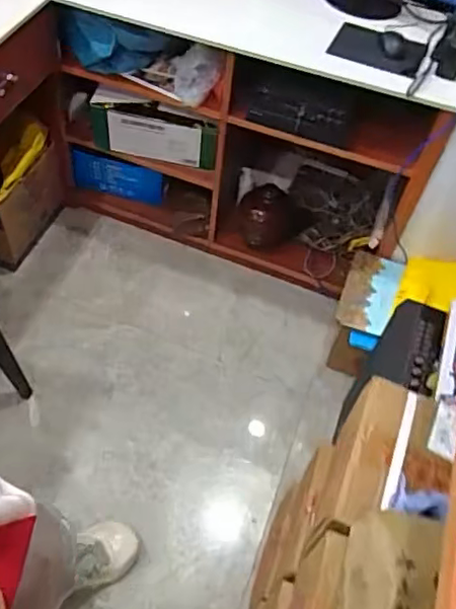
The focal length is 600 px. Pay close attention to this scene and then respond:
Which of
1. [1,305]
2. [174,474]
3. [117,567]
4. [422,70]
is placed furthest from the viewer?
[1,305]

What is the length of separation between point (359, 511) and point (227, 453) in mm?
777

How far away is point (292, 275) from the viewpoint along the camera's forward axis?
1.838 m

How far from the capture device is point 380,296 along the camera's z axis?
1.554m

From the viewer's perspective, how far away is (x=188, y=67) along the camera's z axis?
55.47 inches

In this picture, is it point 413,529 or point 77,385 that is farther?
point 77,385

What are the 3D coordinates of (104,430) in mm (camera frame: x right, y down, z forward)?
(-319, 316, 1598)

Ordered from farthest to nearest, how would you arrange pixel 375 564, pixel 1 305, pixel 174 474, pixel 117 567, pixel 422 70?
pixel 1 305 > pixel 174 474 > pixel 117 567 > pixel 422 70 > pixel 375 564

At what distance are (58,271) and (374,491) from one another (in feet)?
4.155

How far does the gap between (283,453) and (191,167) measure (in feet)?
2.588

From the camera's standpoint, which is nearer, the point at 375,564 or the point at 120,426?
the point at 375,564

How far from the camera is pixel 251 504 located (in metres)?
1.542

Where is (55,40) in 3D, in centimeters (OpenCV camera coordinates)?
(-43.6, -66.5, 141.7)

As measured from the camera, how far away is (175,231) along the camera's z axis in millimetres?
1892

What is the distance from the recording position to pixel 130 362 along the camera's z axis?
5.648 ft

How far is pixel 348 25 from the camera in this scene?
1.321 m

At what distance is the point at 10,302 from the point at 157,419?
562 mm

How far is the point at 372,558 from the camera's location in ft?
2.465

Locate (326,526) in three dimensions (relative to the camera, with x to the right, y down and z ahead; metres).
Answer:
(0.126, 0.282, 0.846)

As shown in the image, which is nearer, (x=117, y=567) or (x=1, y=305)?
(x=117, y=567)

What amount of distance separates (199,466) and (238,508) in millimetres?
133

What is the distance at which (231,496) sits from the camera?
5.075ft

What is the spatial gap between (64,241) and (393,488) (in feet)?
4.636
